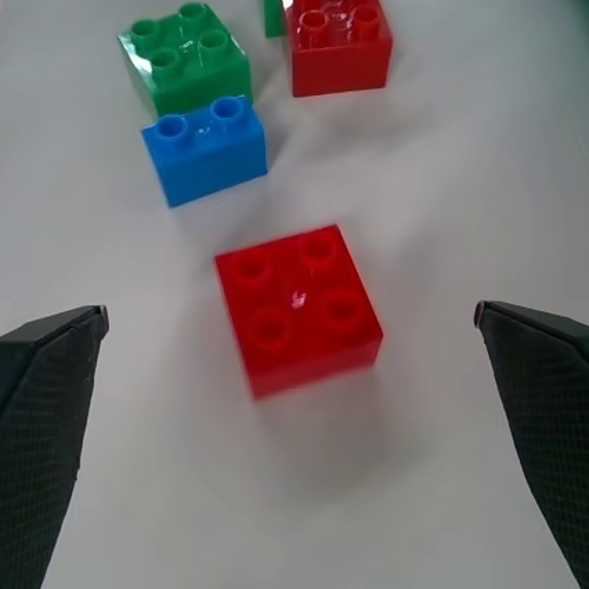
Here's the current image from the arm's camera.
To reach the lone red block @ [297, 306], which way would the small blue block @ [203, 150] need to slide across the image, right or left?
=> Right
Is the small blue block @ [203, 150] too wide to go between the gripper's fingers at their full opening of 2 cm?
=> Yes
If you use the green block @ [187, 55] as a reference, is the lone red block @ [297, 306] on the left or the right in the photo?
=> Right
